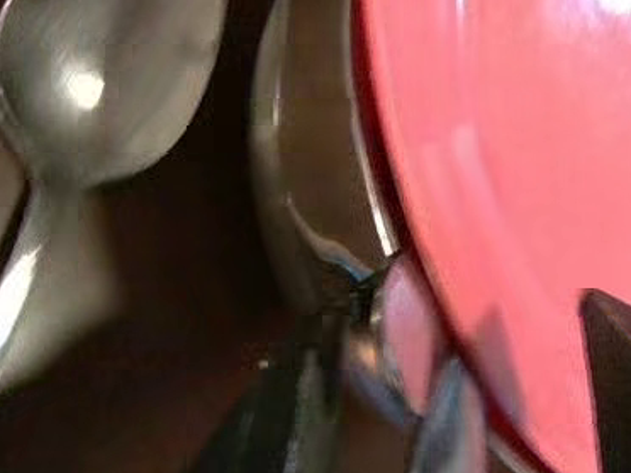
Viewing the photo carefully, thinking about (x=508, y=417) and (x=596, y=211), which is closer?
(x=508, y=417)

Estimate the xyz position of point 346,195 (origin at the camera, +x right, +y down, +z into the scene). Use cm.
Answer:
(0.5, -0.7, 11.5)

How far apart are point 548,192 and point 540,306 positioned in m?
0.034

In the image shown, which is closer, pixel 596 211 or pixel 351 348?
pixel 351 348

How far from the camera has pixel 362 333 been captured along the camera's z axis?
0.302 feet

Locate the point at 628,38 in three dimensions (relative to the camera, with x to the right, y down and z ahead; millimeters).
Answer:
(85, -54, 176)

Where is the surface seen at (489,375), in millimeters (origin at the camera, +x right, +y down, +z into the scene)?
(27, 22, 106)

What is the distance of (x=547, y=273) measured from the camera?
0.141 meters

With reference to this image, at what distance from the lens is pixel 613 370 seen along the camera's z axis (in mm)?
87

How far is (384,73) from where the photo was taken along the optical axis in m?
0.105

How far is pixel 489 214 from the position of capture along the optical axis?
12.1 centimetres

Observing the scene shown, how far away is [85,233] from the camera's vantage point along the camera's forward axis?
0.389ft

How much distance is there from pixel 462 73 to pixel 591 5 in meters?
0.067

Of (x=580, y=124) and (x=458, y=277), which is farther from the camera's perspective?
(x=580, y=124)

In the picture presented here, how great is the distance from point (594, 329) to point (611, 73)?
104 millimetres

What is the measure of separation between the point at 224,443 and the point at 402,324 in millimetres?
31

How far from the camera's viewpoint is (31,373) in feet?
0.363

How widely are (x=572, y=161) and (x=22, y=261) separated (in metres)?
0.116

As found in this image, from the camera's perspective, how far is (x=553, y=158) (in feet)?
0.502

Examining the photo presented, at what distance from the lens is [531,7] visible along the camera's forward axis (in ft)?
0.512

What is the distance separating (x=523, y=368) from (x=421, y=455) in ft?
0.128
